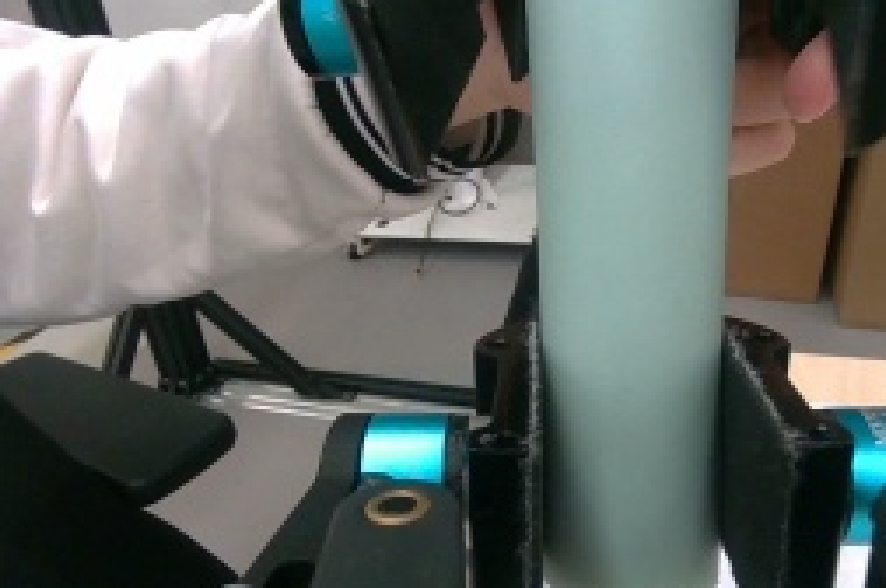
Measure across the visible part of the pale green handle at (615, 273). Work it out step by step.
True span ≈ 2.3 cm
Edges: (541, 273), (723, 273)
Span in pixels = 723 - 541 = 182 px
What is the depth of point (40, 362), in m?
0.614
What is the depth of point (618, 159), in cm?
8.8
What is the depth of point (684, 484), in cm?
9.4
